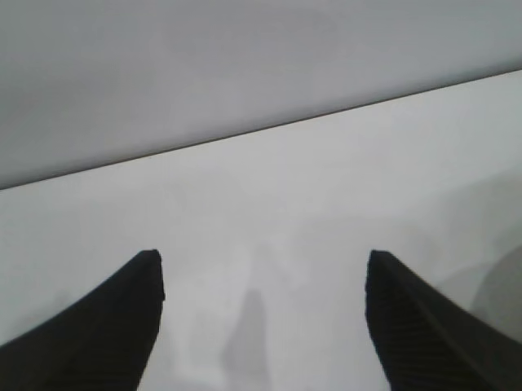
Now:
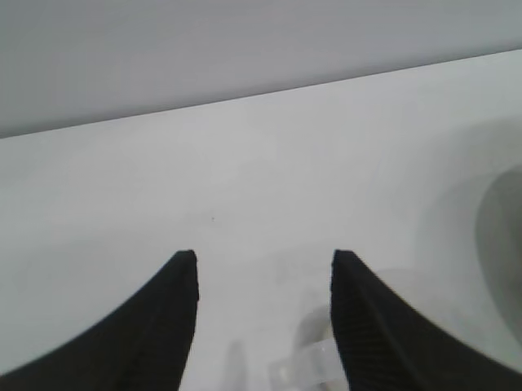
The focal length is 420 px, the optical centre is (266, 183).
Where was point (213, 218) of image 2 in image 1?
hidden
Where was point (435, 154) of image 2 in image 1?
[414, 221]
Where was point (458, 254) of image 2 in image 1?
hidden
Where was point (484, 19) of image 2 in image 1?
[489, 28]
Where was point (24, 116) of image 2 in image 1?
out of view
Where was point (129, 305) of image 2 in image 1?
on the gripper
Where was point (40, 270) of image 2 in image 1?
out of view
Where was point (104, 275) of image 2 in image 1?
out of view
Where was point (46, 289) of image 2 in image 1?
out of view
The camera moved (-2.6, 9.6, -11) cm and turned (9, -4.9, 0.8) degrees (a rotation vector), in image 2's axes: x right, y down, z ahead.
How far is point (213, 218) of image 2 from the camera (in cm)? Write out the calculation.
Same point in image 1: hidden, so can't triangulate
Estimated depth ~ 33.7 cm
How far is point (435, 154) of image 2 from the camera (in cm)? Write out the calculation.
Same point in image 1: (414, 221)
Lens distortion: small
Corrected for the turn = (414, 221) rotated by (-9, 4.9, -0.8) degrees = (462, 289)
Parallax in y = 289 - 154 = 135 px
Pixels from centre = 289 - 183 = 106 px
Depth = (focal length * move down - pixels from centre * move ahead) / parallax = (420 * 9.6 - 106 * (-11)) / 135 = (4032 - (-1166)) / 135 = 5198 / 135 = 38.5 cm
